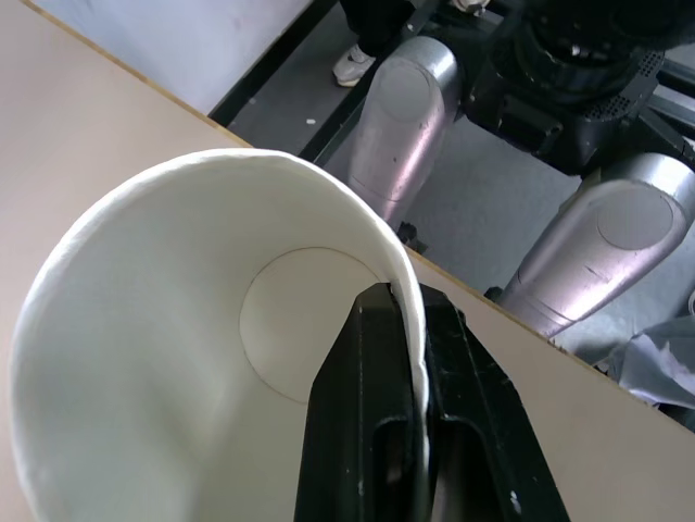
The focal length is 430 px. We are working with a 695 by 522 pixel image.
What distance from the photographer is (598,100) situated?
0.315 metres

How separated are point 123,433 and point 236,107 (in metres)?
1.094

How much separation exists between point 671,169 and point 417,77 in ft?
0.702

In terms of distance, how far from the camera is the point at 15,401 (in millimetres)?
68

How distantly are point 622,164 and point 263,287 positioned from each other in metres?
0.331

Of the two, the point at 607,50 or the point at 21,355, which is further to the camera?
the point at 607,50

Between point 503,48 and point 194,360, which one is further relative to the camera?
point 503,48

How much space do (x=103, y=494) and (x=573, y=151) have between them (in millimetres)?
378

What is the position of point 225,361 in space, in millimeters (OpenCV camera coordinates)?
(-38, 30, 131)

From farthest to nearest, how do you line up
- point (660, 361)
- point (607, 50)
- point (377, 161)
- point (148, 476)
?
point (660, 361), point (377, 161), point (607, 50), point (148, 476)

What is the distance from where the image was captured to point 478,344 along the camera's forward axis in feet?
0.220

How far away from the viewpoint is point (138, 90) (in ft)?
1.003

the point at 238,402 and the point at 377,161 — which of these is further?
the point at 377,161

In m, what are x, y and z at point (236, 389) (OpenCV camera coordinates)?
(-0.034, 0.039, 0.131)

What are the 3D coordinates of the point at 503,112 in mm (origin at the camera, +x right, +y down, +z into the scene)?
(129, -127, 354)

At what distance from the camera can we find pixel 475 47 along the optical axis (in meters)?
0.360

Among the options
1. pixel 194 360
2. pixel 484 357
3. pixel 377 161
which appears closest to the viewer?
pixel 484 357

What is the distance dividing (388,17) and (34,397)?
106.7cm

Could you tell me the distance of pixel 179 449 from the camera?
0.101 metres

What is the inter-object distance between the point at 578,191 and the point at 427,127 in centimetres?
14.7

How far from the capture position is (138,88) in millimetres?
306

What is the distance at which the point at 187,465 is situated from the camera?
3.96 inches

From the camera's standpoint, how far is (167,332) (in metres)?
0.108
